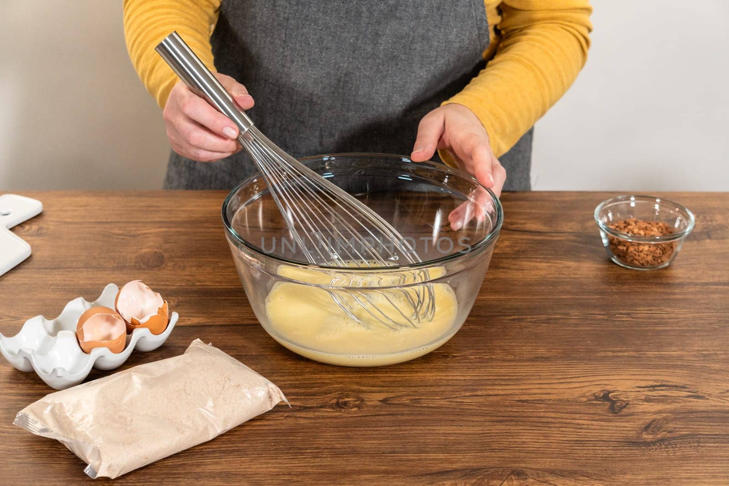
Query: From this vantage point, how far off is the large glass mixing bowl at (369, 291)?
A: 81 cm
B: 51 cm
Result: A
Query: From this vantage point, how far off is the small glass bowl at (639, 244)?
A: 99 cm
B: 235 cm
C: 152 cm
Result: A
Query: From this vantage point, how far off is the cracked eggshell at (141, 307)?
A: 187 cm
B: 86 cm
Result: B
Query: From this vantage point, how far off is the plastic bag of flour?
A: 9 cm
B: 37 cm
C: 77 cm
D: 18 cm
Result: C
